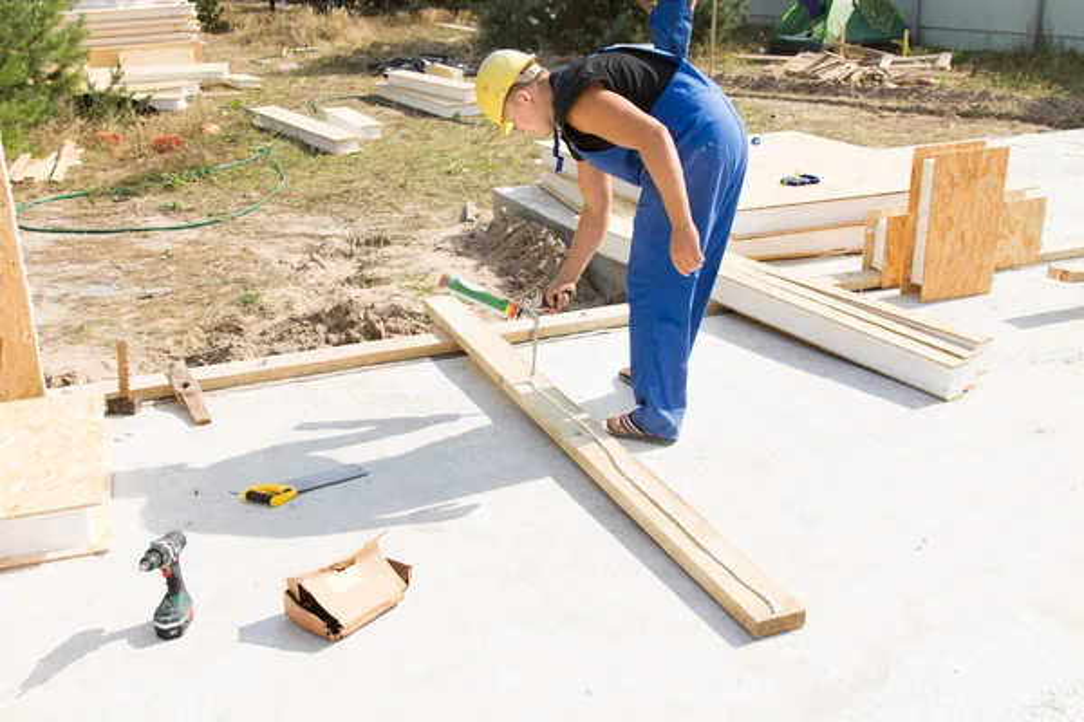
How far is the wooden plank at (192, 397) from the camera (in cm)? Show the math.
Edge pixels: (173, 362), (204, 425)
True size ≈ 29.3 cm
Apparent size = √((204 − 173)² + (425 − 362)²) = 70 px
Focal length ≈ 1020 px
Depth = focal length × true size ÷ apparent size = 1020 × 29.3 ÷ 70 = 426.9 cm
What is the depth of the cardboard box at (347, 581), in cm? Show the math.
Edge pixels: (290, 619), (409, 564)
True size ≈ 37.3 cm
Apparent size = √((409 − 290)² + (619 − 564)²) = 131 px
Depth = focal length × true size ÷ apparent size = 1020 × 37.3 ÷ 131 = 290.4 cm
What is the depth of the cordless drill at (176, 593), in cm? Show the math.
Edge pixels: (163, 534), (173, 639)
True size ≈ 29.1 cm
Apparent size = √((173 − 163)² + (639 − 534)²) = 105 px
Depth = focal length × true size ÷ apparent size = 1020 × 29.1 ÷ 105 = 282.7 cm
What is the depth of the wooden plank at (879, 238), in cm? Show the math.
Edge pixels: (887, 207), (881, 270)
True size ≈ 35.1 cm
Apparent size = √((887 − 881)² + (270 − 207)²) = 63 px
Depth = focal length × true size ÷ apparent size = 1020 × 35.1 ÷ 63 = 568.3 cm
